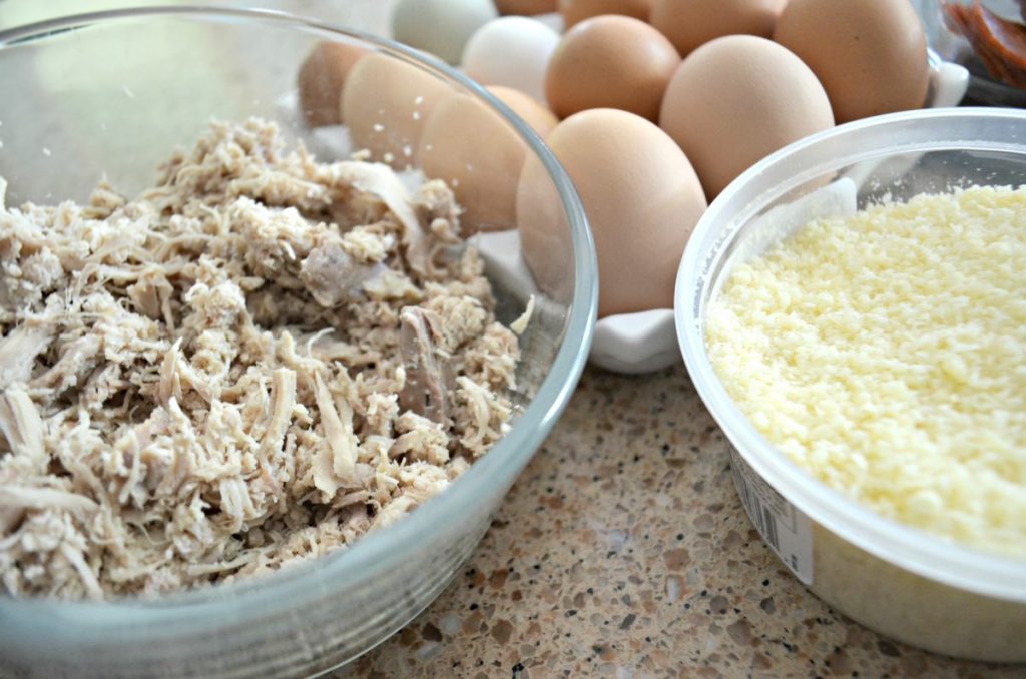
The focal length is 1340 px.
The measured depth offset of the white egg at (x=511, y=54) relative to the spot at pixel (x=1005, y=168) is 77 mm.
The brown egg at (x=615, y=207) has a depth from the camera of 378 mm.
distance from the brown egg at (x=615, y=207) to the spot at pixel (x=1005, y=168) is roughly 109 mm
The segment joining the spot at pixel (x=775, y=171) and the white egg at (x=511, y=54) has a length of 117 mm.
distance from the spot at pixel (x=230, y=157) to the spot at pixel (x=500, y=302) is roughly 92 mm
